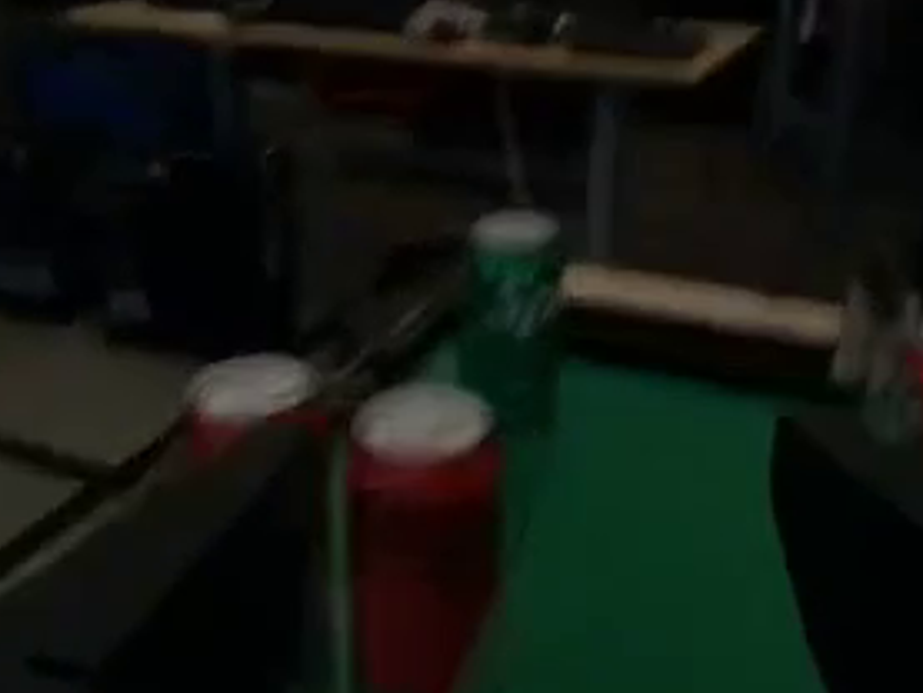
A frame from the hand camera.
- the green can @ (518, 254) actual length: 137 millimeters
- estimated width of the green can @ (518, 254): 55 millimeters
- the red can @ (421, 471) depth estimate: 414 millimeters
